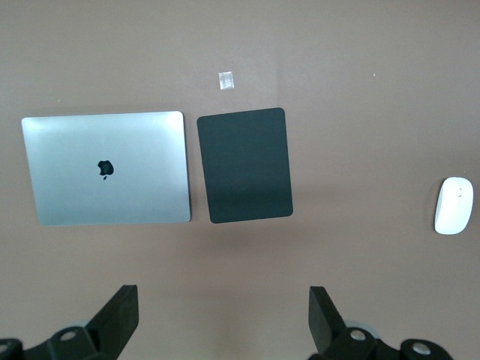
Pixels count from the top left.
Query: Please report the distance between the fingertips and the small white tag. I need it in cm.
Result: 43.8 cm.
